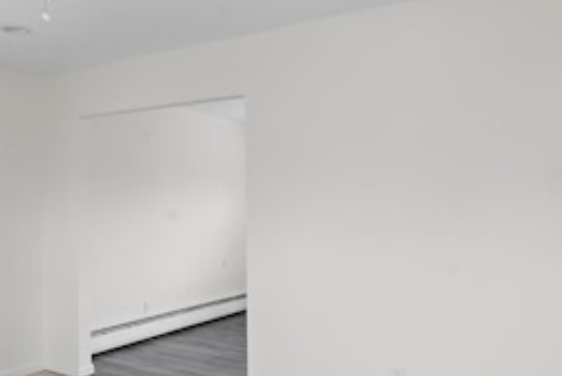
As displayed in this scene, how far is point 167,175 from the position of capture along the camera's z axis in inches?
246

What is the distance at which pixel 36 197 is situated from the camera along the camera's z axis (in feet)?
15.2

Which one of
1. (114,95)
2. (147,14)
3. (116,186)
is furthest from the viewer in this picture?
(116,186)

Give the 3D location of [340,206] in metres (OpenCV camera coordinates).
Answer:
(0.33, 0.12, 3.38)

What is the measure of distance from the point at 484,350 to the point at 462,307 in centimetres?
24

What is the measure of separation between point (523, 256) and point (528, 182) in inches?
14.4

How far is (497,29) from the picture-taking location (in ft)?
9.93

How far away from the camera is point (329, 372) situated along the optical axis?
338 cm

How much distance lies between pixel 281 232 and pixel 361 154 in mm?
698

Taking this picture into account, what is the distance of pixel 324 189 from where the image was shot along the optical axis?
343cm

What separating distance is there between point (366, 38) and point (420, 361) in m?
1.82

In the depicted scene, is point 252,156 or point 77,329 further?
point 77,329

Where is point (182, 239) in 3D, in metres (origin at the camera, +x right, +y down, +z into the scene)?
(-1.16, 0.60, 6.44)

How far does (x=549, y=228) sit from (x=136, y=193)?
4.03 m

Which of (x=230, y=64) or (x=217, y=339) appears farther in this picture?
(x=217, y=339)

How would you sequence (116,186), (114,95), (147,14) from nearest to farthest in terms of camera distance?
(147,14)
(114,95)
(116,186)

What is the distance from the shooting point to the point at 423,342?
3.13 m

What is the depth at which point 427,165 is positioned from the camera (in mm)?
3157

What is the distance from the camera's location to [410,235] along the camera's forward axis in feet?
10.5

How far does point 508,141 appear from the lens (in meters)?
2.98

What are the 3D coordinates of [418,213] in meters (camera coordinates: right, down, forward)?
(0.73, 0.14, 3.17)

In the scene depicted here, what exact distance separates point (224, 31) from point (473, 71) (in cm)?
152
